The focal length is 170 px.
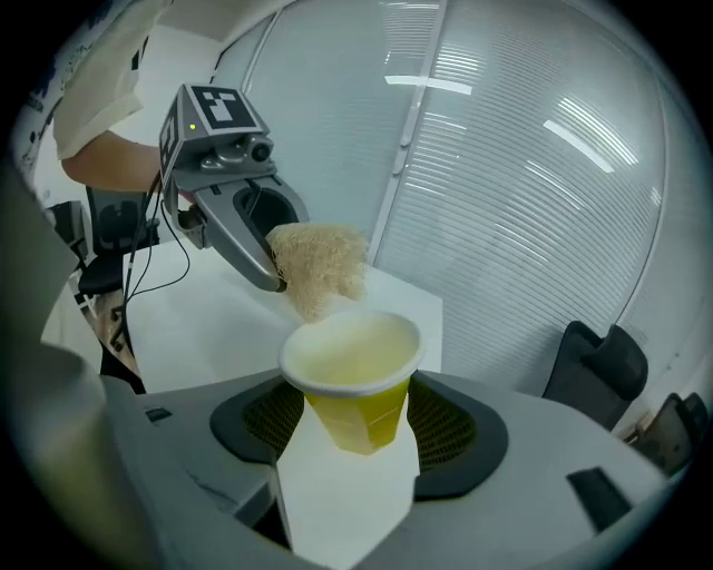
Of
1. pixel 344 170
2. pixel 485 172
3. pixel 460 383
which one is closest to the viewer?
pixel 460 383

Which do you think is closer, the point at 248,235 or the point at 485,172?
the point at 248,235

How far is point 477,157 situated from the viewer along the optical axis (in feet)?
1.194

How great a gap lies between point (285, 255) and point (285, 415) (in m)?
0.094

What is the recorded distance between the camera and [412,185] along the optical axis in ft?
1.564

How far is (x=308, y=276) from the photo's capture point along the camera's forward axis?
92mm

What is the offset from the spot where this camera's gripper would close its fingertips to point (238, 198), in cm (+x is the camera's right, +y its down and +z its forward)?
(-8.7, -12.2, 0.4)

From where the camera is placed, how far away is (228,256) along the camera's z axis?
0.106 meters

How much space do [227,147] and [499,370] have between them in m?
0.985

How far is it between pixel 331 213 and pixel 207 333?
0.572 meters

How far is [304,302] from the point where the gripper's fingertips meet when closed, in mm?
49

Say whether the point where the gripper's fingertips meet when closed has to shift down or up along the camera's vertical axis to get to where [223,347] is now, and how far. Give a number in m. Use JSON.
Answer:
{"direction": "down", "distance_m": 0.036}

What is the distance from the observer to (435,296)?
503 millimetres

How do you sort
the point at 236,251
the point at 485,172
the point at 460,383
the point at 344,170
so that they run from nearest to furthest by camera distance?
the point at 460,383, the point at 236,251, the point at 485,172, the point at 344,170

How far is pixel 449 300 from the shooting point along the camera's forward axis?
56.2 cm

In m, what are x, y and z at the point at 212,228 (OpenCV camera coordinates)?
(-0.103, -0.039, 0.095)

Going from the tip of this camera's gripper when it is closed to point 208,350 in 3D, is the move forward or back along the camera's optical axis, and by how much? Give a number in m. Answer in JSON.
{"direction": "forward", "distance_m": 0.071}

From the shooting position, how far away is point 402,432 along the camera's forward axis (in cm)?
15.8

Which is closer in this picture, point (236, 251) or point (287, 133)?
point (236, 251)

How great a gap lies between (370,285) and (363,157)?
1.455 ft

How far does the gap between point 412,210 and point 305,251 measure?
1.694ft

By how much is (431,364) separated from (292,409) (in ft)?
0.843

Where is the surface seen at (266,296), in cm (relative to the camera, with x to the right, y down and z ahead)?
(-17.8, 2.6, 31.1)

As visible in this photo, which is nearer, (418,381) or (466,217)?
(418,381)

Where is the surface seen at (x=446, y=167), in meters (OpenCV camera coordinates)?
(0.273, -0.353, 0.415)

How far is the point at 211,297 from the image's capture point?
256mm

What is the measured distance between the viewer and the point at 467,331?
568 mm
